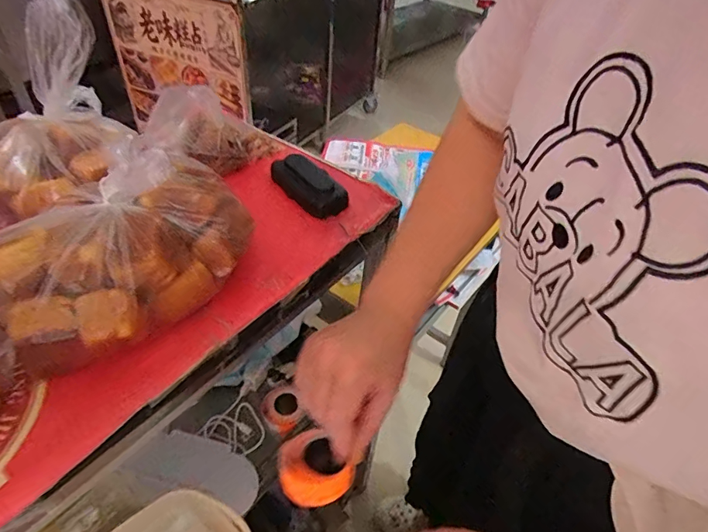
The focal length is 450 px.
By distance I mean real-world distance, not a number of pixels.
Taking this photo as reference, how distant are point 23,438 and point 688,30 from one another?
435mm

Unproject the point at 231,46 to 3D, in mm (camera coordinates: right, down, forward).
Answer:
(-454, -815, 1667)

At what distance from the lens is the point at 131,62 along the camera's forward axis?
1953 millimetres

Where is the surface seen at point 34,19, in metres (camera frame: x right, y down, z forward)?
(-0.249, -0.192, 0.348)

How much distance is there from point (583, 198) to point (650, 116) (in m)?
0.05

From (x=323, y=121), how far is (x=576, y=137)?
2329 mm

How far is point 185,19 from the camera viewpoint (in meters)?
1.70

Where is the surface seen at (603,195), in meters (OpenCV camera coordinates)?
(0.126, -0.036, 0.226)

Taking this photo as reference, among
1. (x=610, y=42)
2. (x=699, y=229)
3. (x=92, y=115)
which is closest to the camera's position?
(x=699, y=229)

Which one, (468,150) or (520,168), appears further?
(468,150)

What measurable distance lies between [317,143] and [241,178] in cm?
195.8

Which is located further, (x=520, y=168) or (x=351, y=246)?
(x=351, y=246)

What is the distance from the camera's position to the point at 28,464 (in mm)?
287

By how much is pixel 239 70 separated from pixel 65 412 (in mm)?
1641

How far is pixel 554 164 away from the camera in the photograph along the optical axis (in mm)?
253

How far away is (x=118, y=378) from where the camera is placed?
13.06 inches

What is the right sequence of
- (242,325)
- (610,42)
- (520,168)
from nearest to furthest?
(610,42) < (520,168) < (242,325)

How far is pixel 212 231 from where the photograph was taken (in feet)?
1.22

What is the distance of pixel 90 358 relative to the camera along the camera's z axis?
1.102ft

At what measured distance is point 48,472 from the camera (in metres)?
0.29

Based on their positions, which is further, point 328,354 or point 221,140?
point 221,140

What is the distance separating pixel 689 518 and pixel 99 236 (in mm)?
474

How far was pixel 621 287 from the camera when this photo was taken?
0.21m
